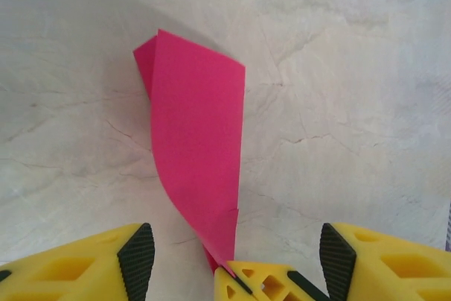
[request] To center the gripper on the paper at (196, 133), go left or right?
[reply] Left.
[request] Quick check: fingertips to the paper at (196, 133), along the approach axis, how far? I need it in mm.
[reply] 103mm.
